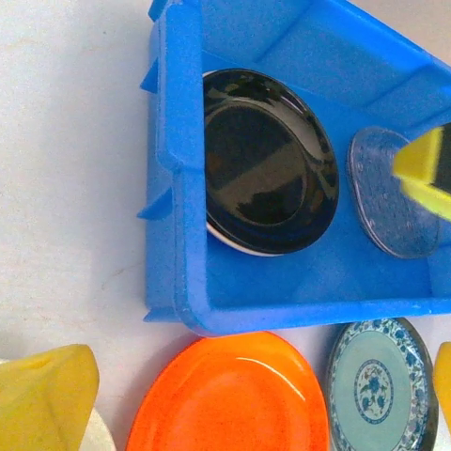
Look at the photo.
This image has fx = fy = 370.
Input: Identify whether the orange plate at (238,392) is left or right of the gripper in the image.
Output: left
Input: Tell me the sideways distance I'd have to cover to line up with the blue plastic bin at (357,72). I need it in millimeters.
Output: 91 millimeters to the right, roughly.
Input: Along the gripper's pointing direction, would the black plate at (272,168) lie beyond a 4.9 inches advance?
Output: yes
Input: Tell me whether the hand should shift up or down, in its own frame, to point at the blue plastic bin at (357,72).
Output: Move up.
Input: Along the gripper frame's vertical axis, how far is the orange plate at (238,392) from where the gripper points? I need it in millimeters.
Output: You'd move 140 millimeters down.
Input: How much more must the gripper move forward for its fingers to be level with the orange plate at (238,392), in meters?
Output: 0.108 meters ahead.
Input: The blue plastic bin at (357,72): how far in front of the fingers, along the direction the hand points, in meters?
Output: 0.313 meters.
